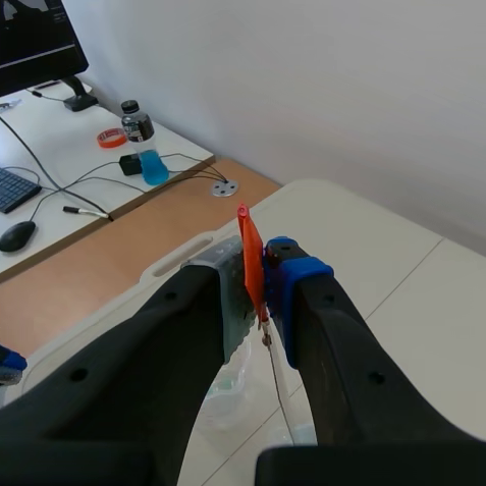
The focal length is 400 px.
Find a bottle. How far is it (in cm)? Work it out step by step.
Location: (137, 122)
Edge pixels: (128, 101), (160, 182)
Size in the image = sqrt((160 - 128)**2 + (182 - 101)**2) = 87 px
Real size ~ 22.4 cm
Depth = focal length * real size / size in the image = 400 * 22.4 / 87 = 103.0 cm
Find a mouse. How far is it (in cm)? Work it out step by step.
Location: (14, 238)
Edge pixels: (3, 250), (32, 222)
Size in the image = sqrt((32 - 3)**2 + (250 - 222)**2) = 40 px
Real size ~ 9.4 cm
Depth = focal length * real size / size in the image = 400 * 9.4 / 40 = 94.0 cm
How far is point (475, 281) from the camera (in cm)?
52.8
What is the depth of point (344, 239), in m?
0.60
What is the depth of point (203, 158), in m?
1.16
